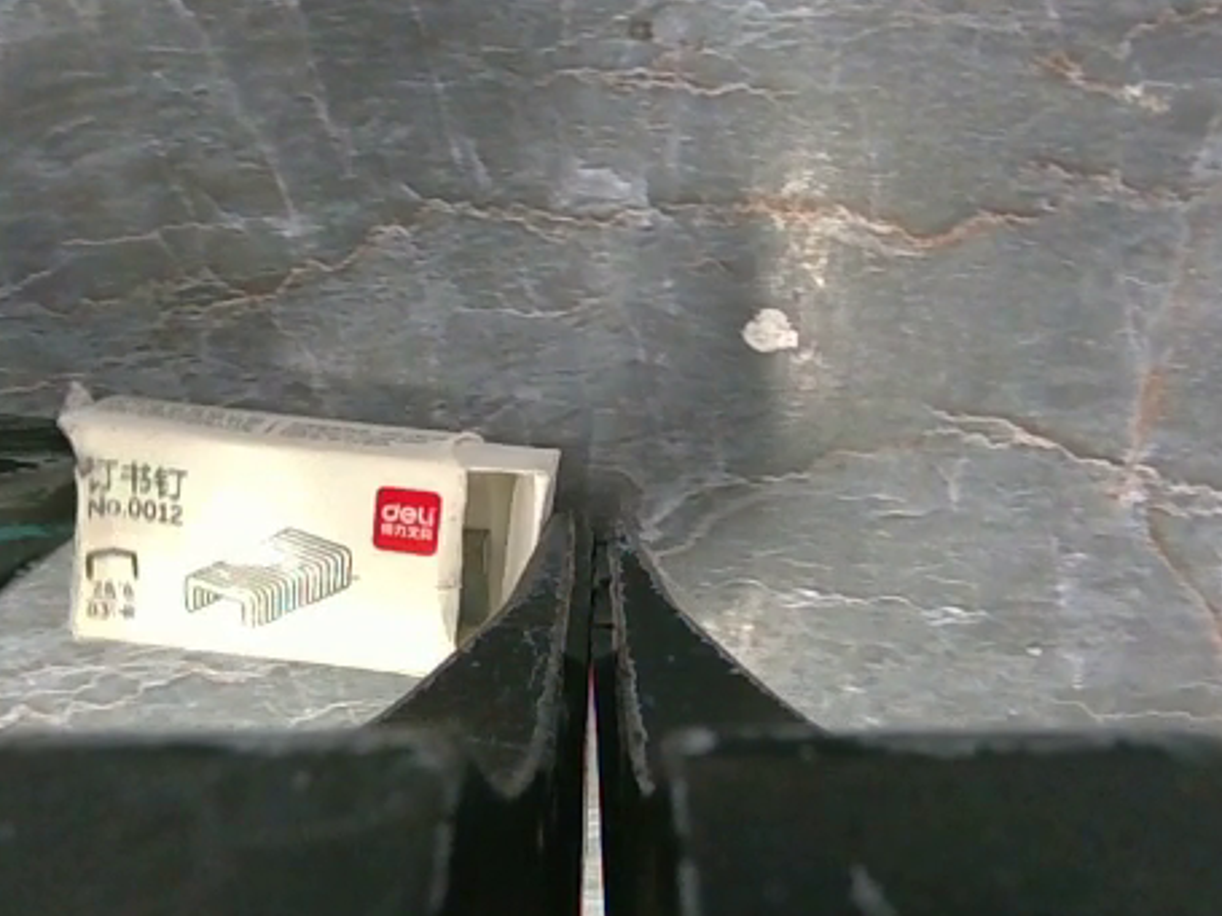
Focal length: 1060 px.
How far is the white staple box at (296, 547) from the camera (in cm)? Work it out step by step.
Actual span ~ 3.2 cm
Opposite edges: (285, 657), (311, 420)
Span in pixels = sqrt((311 - 285)**2 + (657 - 420)**2) = 238 px
Distance = focal length * actual span / span in pixels = 1060 * 3.2 / 238 = 14.3 cm
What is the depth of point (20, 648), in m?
0.162
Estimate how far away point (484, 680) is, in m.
0.090
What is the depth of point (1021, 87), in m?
0.133
